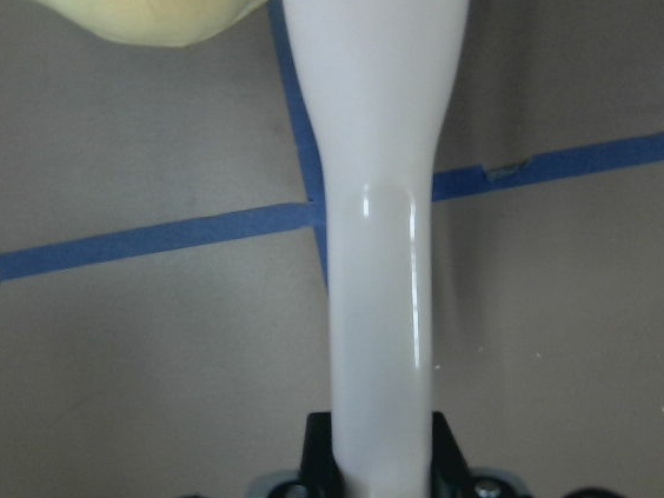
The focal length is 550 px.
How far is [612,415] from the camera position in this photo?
0.22 m

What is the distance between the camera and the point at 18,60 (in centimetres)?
16.3

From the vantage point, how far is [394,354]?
0.12 metres

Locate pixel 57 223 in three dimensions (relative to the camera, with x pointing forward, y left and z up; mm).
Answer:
(184, 93, 9)

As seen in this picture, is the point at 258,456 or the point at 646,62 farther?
the point at 258,456

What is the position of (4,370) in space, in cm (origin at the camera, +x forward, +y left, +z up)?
(20.8, 12.5, -4.6)

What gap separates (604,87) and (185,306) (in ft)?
0.52

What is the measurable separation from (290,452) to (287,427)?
0.01m

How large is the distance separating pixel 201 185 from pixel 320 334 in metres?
0.07

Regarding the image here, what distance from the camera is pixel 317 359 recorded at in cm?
20.9

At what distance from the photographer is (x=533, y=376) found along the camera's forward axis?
21.4cm

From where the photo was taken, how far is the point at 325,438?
14.0cm

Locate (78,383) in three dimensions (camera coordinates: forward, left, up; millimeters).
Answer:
(211, 98, -52)

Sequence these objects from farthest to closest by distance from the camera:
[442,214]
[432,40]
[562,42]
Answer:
[442,214]
[562,42]
[432,40]

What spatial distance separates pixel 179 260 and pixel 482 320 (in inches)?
4.42

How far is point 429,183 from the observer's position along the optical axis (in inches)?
4.67

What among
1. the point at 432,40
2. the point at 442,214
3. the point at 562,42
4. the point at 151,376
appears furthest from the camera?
the point at 151,376

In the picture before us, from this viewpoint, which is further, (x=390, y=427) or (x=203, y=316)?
(x=203, y=316)

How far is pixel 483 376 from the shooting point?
0.701 feet

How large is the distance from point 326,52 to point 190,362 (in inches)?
5.45

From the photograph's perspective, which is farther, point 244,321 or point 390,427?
point 244,321

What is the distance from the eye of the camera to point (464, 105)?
171 millimetres

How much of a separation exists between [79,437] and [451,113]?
0.627ft
